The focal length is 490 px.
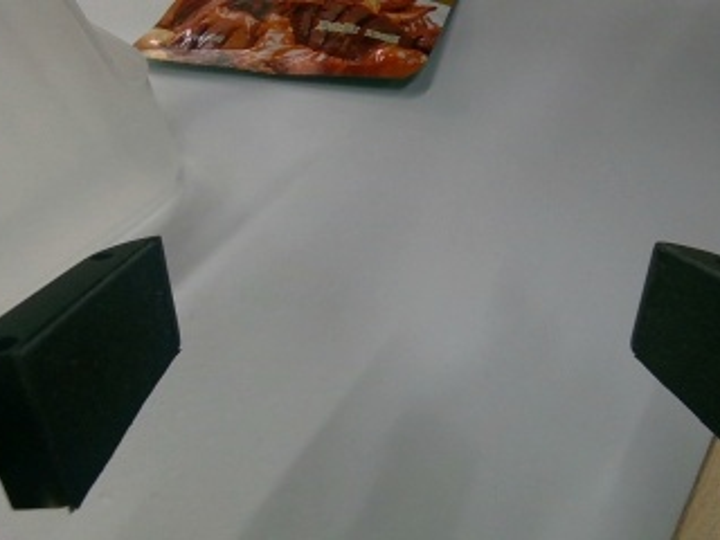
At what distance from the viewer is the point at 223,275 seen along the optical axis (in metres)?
0.179

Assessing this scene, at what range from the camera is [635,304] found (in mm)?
155

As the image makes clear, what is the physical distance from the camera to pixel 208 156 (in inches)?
8.59

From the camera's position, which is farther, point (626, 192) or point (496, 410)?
point (626, 192)

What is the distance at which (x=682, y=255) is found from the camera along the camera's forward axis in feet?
0.267

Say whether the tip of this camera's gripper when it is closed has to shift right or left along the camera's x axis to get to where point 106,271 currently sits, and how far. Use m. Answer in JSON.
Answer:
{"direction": "left", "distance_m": 0.052}

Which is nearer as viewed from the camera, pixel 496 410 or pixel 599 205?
pixel 496 410

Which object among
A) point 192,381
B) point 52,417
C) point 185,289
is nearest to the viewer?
point 52,417

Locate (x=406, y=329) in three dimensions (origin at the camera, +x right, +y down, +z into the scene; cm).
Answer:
(1.5, 1.9, 15.8)

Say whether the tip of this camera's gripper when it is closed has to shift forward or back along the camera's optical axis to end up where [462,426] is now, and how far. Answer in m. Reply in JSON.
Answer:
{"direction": "forward", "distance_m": 0.027}

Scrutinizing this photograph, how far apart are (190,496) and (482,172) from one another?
0.153 meters

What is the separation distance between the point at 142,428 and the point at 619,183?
189 mm

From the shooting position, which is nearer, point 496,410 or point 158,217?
point 496,410

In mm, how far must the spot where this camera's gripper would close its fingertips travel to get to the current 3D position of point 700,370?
56

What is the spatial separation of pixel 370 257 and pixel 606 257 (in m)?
0.082

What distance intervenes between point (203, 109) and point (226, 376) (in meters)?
0.144

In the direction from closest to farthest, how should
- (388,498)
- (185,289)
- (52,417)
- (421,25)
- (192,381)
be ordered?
(52,417) < (388,498) < (192,381) < (185,289) < (421,25)

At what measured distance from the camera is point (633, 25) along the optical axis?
0.246 meters

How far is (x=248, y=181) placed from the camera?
0.679 ft

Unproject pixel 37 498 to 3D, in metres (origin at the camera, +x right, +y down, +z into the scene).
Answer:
(-0.042, 0.030, 0.064)

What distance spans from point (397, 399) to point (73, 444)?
0.311 feet

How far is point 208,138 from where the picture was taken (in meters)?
0.226

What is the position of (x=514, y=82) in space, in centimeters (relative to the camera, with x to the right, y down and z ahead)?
(7.3, -8.9, 22.9)

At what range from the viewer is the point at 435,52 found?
0.249 m

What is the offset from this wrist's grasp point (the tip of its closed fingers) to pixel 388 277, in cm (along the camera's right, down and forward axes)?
(-0.3, 0.1, 6.0)

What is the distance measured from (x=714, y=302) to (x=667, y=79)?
0.624 ft

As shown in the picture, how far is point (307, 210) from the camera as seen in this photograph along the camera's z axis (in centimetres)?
19.4
